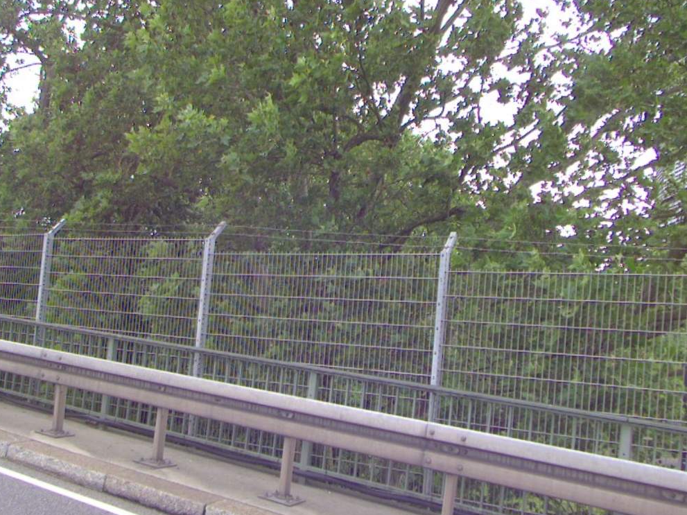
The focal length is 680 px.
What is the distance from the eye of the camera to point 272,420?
5.25 m

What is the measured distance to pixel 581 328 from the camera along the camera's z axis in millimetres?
5855

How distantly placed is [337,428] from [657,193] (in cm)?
629

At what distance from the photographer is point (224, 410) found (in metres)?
5.43

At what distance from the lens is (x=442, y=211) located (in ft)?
29.5

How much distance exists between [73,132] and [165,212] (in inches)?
276

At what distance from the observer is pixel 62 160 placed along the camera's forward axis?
44.7 feet

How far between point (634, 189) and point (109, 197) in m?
7.69

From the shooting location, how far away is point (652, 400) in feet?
18.4

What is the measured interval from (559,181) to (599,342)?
153 cm

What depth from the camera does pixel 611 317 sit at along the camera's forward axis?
6210 mm

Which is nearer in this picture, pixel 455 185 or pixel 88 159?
pixel 455 185

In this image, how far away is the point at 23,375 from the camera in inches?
259

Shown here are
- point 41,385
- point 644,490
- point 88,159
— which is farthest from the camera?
point 88,159

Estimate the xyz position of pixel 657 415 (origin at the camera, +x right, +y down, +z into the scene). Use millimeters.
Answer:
(2492, 1227, 5627)

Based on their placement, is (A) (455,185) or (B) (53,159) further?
(B) (53,159)

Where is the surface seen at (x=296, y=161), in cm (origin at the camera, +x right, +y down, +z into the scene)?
(-53, -100, 754)

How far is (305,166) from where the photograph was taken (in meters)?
7.77

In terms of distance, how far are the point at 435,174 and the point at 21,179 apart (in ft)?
27.7

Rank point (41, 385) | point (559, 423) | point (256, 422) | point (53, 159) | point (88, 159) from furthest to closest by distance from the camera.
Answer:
point (53, 159) > point (88, 159) > point (41, 385) > point (559, 423) > point (256, 422)

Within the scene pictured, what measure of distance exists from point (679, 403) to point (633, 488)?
2103 millimetres

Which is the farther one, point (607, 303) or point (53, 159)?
point (53, 159)

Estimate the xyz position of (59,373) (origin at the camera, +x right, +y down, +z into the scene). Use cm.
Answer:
(-277, 108, 639)
